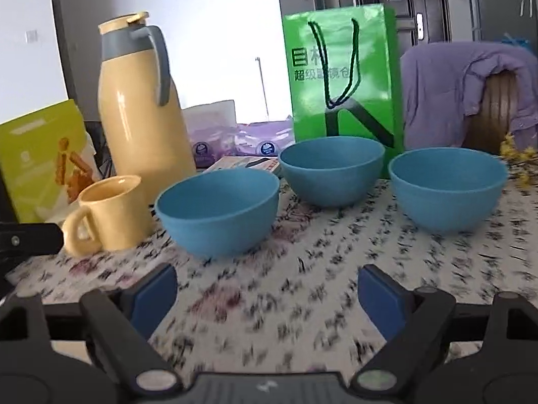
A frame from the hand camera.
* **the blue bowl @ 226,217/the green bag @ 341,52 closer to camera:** the blue bowl
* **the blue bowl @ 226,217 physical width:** 12.7 centimeters
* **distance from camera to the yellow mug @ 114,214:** 46.1 centimeters
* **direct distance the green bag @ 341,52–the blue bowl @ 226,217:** 32.9 centimeters
